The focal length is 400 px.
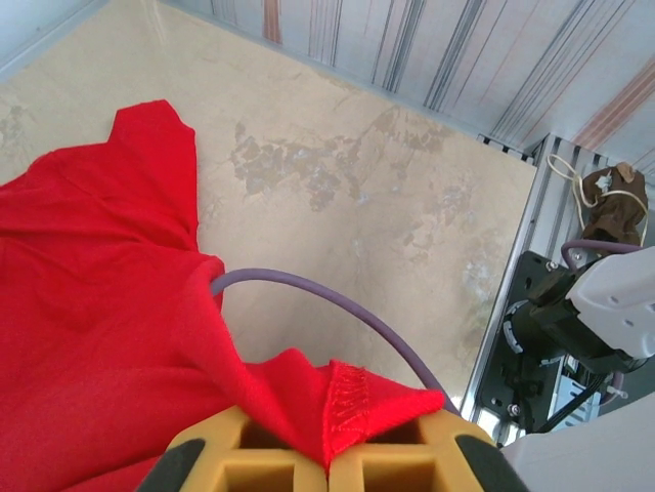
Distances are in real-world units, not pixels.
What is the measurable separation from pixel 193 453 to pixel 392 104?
0.590m

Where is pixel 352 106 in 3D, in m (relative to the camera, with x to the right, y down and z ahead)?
(0.042, -0.199, 0.577)

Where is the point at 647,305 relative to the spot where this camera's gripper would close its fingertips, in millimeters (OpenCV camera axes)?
(217, 8, 172)

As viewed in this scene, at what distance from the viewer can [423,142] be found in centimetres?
55.9

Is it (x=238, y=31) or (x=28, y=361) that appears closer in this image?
(x=28, y=361)

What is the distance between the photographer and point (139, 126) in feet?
1.606

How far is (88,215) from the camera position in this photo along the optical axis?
16.89 inches

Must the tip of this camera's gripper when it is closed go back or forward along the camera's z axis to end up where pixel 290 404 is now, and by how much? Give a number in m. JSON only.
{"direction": "back", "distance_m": 0.019}

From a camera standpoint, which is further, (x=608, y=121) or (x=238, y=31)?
(x=238, y=31)

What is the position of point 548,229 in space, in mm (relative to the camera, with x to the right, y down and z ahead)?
(292, -19, 514)

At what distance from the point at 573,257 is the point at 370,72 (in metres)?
0.410

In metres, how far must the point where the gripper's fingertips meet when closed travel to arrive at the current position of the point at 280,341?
0.338

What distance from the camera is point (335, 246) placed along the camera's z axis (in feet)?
1.564

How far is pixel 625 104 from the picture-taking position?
0.507 m

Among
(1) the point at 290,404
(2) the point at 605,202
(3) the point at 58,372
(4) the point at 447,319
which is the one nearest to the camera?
(1) the point at 290,404

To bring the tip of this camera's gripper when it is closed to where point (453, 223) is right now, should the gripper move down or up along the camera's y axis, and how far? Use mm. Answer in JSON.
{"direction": "up", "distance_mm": 59}

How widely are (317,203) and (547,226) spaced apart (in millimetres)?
300

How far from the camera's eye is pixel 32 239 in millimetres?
412

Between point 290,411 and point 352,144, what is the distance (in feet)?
1.656

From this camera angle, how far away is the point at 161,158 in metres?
0.472

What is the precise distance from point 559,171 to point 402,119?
231 mm

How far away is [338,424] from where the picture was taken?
0.066 m

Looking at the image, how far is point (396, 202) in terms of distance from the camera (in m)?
0.512

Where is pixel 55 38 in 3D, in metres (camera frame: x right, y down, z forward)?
(-0.397, -0.304, 0.585)

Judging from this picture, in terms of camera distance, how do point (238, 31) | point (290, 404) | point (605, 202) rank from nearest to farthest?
point (290, 404) → point (605, 202) → point (238, 31)

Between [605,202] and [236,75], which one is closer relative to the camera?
[605,202]

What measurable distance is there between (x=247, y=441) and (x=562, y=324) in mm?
336
